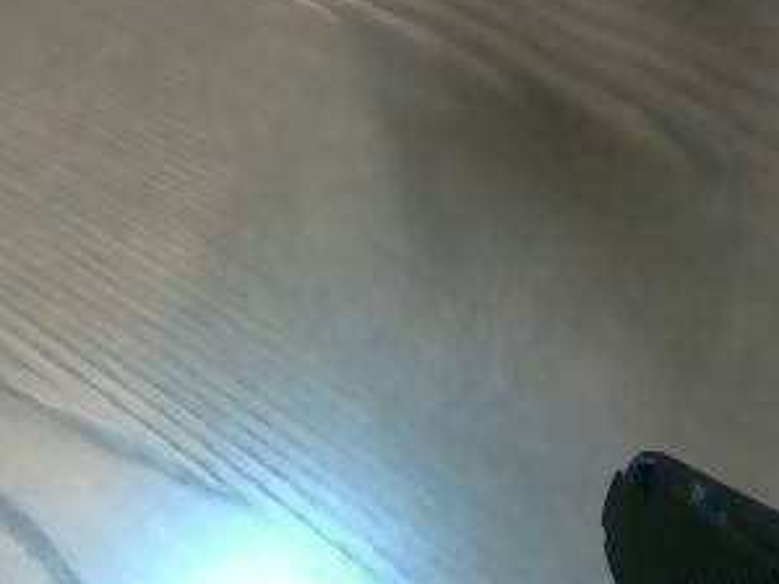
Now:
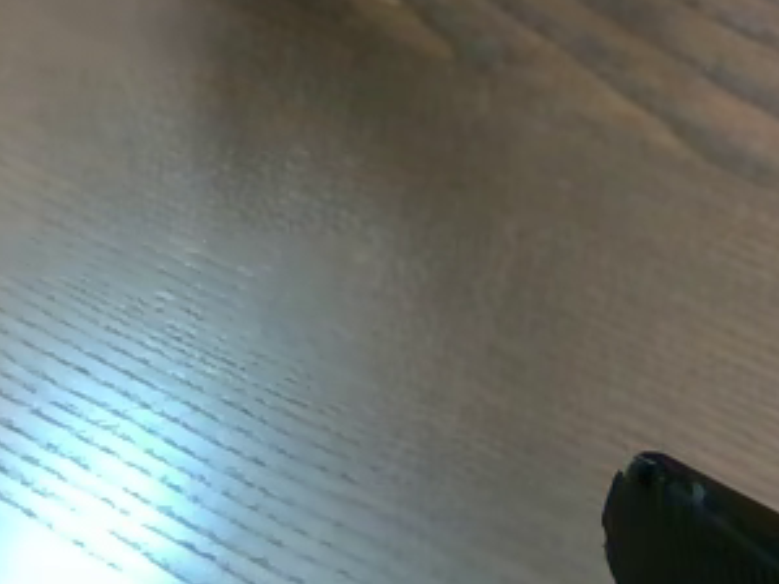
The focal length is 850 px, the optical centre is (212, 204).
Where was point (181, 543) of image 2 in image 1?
[429, 559]
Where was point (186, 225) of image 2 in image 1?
[453, 285]
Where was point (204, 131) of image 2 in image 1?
[472, 211]
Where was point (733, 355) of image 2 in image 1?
out of view
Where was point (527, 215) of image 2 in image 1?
[759, 298]
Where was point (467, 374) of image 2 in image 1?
[702, 434]
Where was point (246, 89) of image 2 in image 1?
[509, 180]
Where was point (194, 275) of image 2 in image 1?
[457, 327]
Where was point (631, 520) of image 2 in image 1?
on the gripper
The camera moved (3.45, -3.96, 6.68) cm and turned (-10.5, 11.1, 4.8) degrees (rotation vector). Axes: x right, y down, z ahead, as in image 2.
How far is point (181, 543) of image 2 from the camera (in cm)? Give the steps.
In image 1: (429, 559)
Lens distortion: small
Without the rotation = (429, 559) rotated by (10.5, -11.1, -4.8) degrees = (273, 368)
Parallax in y = 368 - 543 = -175 px
Pixels from centre = 368 - 204 = 164 px
Depth = (focal length * move down - pixels from centre * move ahead) / parallax = (850 * (-3.96) - 164 * 6.68) / (-175) = (-3366 - 1095.52) / (-175) = -4461.52 / (-175) = 25.5 cm
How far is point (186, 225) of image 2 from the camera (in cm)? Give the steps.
In image 1: (453, 285)
Lens distortion: small
Without the rotation = (453, 285) rotated by (10.5, -11.1, -4.8) degrees = (282, 115)
Parallax in y = 115 - 225 = -110 px
Pixels from centre = 115 - 204 = -89 px
Depth = (focal length * move down - pixels from centre * move ahead) / parallax = (850 * (-3.96) - (-89) * 6.68) / (-110) = (-3366 - (-594.52)) / (-110) = -2771.48 / (-110) = 25.2 cm
